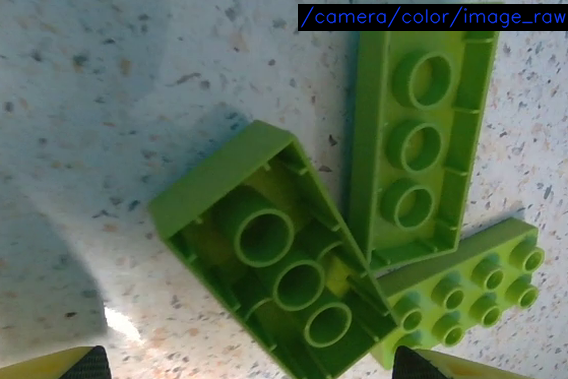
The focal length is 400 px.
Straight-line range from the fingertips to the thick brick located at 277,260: three centimetres.
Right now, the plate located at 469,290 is eight centimetres from the gripper tips.
